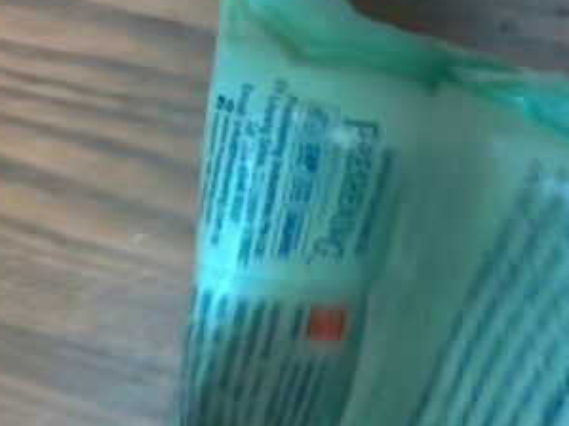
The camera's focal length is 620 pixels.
am i right that the spot at (48, 425) is further from camera than the spot at (516, 103)
Reply YES or NO.
YES.
Depth estimate for the spot at (29, 314), please. In centimeters, please. Round it. Say it as you would aloud.
Twelve centimetres.
which is nearer, the spot at (526, 278) or the spot at (168, 400)
The spot at (526, 278).
Could you check if the spot at (372, 156) is closer to the camera than 4 centimetres? Reply YES or NO.
NO.
what is distance of the spot at (398, 398) to the camera
In centimeters, please. Round it. Say it as you would aloud.
Ten centimetres.
Distance of the spot at (168, 400) relative to the spot at (526, 278), in centimeters? Round it. Say it as you would aloud.
Seven centimetres.
